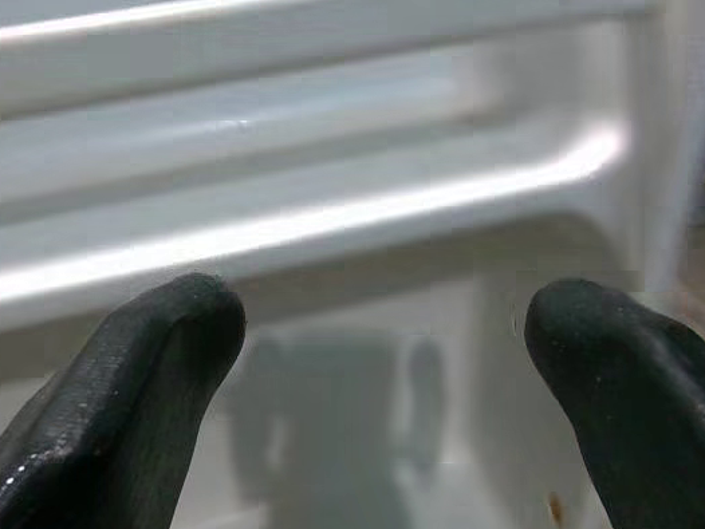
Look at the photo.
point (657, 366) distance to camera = 7 centimetres.
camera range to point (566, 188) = 14 centimetres.
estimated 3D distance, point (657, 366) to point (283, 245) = 9 centimetres.
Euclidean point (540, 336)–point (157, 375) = 6 centimetres.
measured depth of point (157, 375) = 7 centimetres.
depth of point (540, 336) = 9 centimetres.
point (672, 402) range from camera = 6 centimetres.
